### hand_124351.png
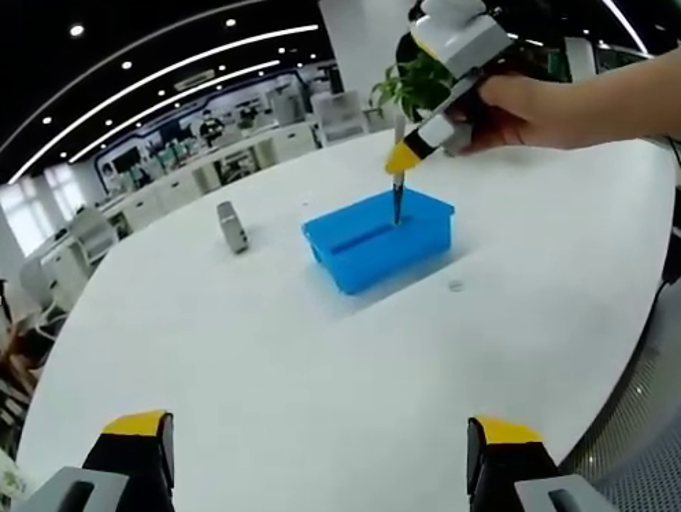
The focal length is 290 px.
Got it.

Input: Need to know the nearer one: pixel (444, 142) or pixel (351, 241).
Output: Pixel (444, 142).
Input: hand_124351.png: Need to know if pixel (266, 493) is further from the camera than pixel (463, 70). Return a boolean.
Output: False
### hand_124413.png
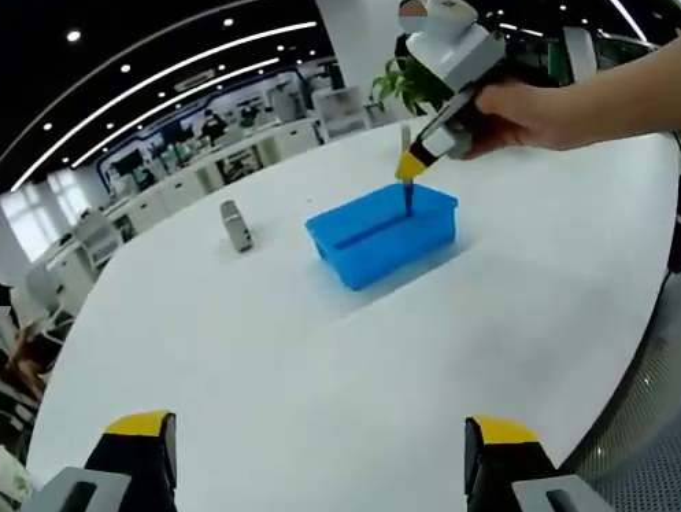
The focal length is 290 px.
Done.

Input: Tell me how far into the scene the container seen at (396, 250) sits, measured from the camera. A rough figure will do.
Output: 32cm.
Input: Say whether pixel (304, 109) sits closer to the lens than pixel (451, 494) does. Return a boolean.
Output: False
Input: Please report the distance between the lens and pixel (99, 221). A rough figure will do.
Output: 202cm.
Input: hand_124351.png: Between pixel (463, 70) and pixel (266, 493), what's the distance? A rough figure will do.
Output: 35cm.
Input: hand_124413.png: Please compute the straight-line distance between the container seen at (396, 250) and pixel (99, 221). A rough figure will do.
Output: 290cm.
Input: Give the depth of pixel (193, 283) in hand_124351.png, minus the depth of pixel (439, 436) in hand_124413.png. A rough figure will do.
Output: 27cm.
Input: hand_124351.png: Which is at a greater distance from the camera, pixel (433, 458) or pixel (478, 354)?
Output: Pixel (478, 354).
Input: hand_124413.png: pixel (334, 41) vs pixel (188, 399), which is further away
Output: Pixel (334, 41).
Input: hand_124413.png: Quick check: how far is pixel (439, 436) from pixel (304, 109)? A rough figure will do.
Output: 357cm.
